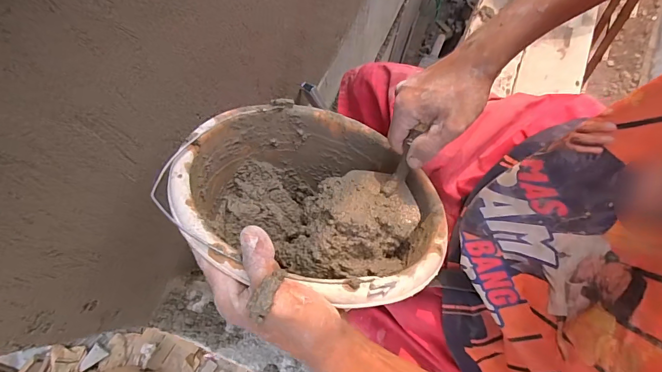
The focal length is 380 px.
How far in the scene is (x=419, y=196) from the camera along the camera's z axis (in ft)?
1.331

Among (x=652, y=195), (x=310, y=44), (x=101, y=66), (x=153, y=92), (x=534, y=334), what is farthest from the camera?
(x=310, y=44)

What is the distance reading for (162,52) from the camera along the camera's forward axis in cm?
35.8

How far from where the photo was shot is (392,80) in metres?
0.604

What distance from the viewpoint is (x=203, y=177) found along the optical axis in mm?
365

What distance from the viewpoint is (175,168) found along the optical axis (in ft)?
1.040

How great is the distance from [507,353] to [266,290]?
0.826 ft

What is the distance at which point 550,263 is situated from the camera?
1.001ft

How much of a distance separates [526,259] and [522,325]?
2.47 inches

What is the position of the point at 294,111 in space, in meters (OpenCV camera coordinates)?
(-0.041, -0.084, 0.425)

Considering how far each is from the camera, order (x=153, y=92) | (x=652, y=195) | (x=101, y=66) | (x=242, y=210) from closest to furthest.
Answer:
(x=652, y=195) → (x=101, y=66) → (x=153, y=92) → (x=242, y=210)

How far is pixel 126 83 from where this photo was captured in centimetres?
32.9

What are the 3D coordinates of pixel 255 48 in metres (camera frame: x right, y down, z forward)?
(-0.107, -0.194, 0.533)

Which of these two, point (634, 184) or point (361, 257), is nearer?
point (634, 184)

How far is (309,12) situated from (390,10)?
4.323 feet

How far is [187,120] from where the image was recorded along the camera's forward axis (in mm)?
446

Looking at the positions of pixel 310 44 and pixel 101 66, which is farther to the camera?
pixel 310 44

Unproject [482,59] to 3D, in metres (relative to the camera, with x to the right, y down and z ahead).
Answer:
(0.131, -0.109, 0.327)

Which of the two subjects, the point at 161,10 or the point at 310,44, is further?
the point at 310,44

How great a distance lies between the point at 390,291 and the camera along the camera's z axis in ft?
0.962

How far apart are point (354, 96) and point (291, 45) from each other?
0.145m

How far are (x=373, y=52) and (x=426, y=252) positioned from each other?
1.814 m

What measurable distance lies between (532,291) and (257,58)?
458 millimetres
